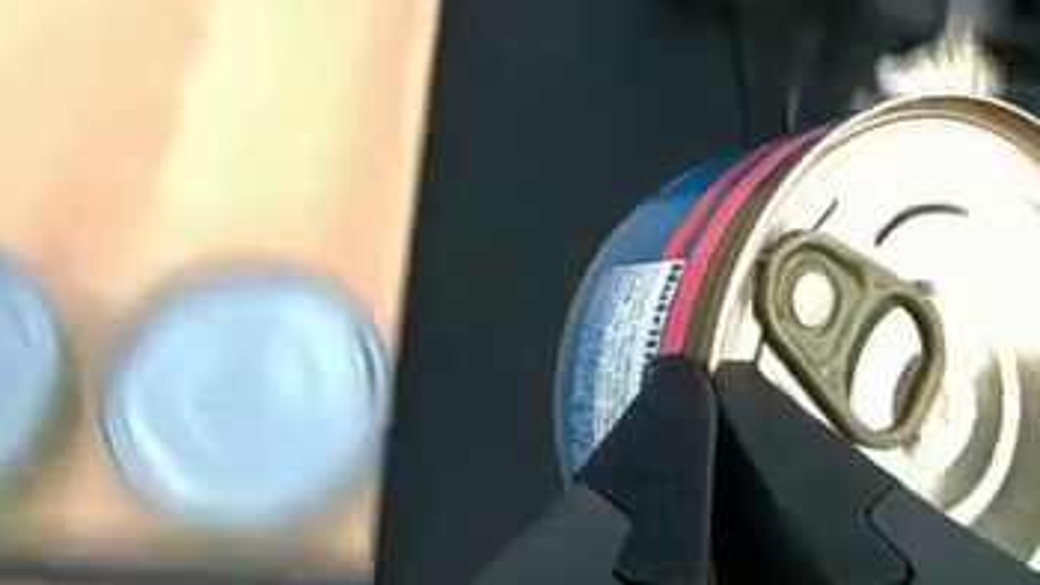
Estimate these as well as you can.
[request] Range to the tin seen at x=245, y=390? Report lengths in cm. No need to be exact.
[reply] 30 cm
[request] What's the minimum gripper opening that fits around the tin seen at x=245, y=390? Report lengths in cm. No need to be exact.
[reply] 8 cm
